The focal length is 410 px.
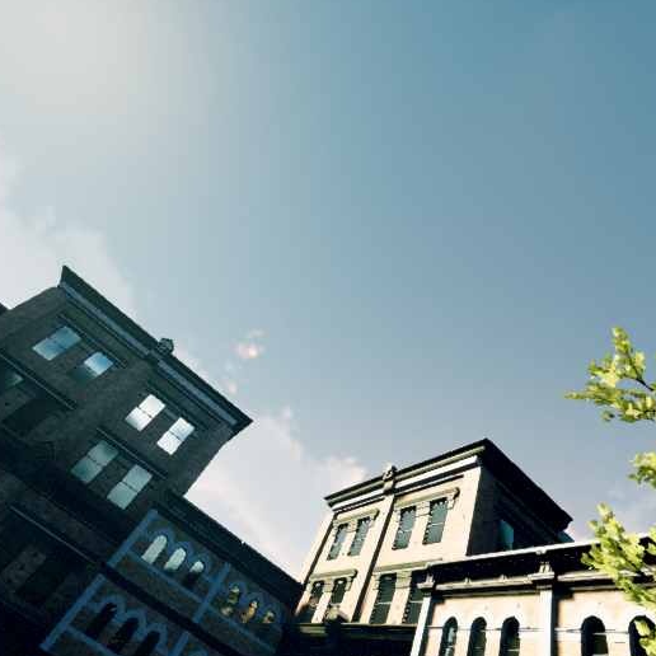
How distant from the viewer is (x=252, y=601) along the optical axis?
17.5m

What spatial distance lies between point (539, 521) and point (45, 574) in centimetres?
1919

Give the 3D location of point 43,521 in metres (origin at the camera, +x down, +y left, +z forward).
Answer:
(7.45, 10.73, 15.55)

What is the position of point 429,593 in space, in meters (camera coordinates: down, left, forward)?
(8.22, -3.13, 11.76)

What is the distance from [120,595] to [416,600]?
11.1 meters

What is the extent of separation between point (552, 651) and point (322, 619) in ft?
36.4

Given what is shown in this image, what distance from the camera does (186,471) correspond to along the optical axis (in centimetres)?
1919

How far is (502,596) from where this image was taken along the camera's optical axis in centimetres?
998

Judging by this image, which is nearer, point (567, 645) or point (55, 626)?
point (567, 645)

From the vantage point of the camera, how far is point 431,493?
16.5m

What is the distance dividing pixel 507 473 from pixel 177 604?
1436cm

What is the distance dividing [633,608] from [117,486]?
18.5 meters

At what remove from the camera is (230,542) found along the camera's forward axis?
18.1 metres

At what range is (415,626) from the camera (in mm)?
11490

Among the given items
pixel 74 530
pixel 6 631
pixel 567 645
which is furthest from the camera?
pixel 74 530

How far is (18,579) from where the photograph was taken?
14.5 m

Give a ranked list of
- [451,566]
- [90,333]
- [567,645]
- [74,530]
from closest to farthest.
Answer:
[567,645] → [451,566] → [74,530] → [90,333]

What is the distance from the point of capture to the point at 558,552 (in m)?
9.41

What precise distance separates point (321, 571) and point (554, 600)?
42.7 feet

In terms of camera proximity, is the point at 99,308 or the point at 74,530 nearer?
the point at 74,530

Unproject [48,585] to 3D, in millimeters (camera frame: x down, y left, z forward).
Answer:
(9570, 10238, 14903)

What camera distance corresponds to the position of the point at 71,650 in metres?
13.7

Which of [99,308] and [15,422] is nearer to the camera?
[15,422]
